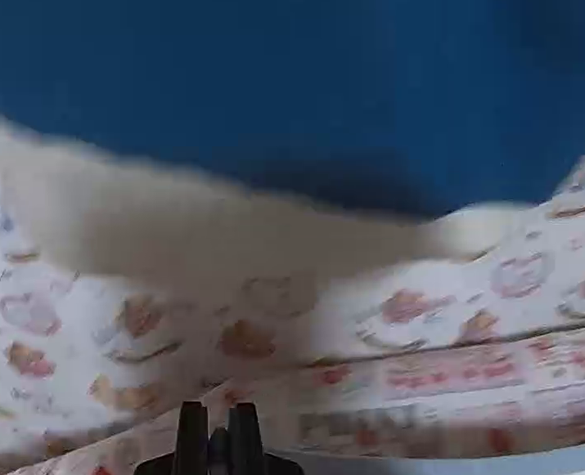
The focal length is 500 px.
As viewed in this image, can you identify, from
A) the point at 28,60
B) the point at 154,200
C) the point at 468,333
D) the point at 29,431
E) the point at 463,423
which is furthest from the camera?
the point at 29,431

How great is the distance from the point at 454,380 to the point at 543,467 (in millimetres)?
64

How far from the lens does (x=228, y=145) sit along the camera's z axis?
3.51 inches

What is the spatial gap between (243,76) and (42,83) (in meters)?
0.036

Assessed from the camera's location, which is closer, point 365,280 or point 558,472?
point 558,472

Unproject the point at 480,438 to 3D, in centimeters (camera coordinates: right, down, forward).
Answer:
(8.3, 8.2, 19.2)

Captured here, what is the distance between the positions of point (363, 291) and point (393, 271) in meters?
0.017

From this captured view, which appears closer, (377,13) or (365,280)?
(377,13)

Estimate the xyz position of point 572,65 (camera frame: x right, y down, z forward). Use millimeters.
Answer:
(63, -38, 94)

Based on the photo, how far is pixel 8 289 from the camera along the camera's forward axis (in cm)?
21.4

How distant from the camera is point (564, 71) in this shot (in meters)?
0.095

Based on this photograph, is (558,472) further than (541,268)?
No

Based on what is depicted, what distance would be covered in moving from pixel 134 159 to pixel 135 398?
213 mm

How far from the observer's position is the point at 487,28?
3.63 inches

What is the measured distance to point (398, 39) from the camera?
88 mm

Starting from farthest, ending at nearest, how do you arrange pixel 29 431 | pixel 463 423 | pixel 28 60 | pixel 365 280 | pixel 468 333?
pixel 29 431, pixel 468 333, pixel 365 280, pixel 463 423, pixel 28 60

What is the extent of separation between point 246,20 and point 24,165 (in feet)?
0.183

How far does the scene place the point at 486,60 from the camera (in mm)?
95

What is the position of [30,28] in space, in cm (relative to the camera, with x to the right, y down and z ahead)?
(-4.2, -3.7, 7.2)

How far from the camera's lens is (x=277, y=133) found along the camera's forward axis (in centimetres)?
8.9

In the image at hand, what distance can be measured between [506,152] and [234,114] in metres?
0.060

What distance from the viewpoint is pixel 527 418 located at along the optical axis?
0.649 feet

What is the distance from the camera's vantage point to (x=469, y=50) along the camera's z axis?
0.093 m
